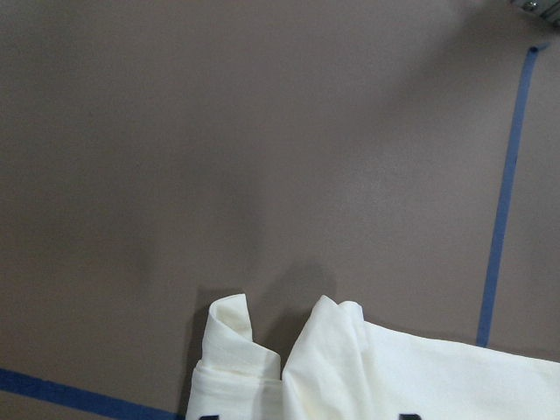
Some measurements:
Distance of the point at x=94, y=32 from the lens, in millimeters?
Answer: 252 mm
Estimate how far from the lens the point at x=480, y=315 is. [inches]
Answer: 11.3 in
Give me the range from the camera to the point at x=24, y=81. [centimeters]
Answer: 23.6 cm
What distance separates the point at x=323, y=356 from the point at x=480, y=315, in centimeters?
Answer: 13.6 cm
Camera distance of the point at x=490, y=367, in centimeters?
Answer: 28.0 cm
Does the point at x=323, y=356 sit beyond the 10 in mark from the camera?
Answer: no
